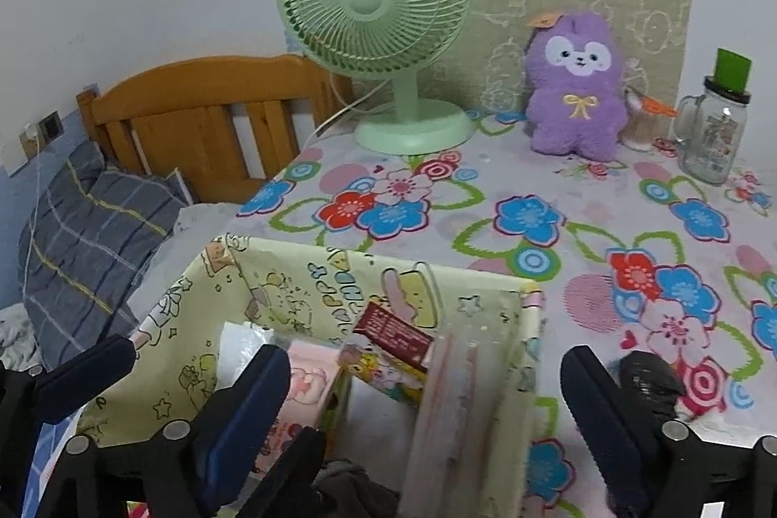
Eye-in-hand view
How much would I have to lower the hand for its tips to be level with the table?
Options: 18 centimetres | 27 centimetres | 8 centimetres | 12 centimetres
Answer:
12 centimetres
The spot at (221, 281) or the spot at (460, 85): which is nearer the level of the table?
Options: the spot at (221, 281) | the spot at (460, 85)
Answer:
the spot at (460, 85)
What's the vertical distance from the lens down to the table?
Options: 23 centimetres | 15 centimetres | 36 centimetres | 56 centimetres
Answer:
23 centimetres
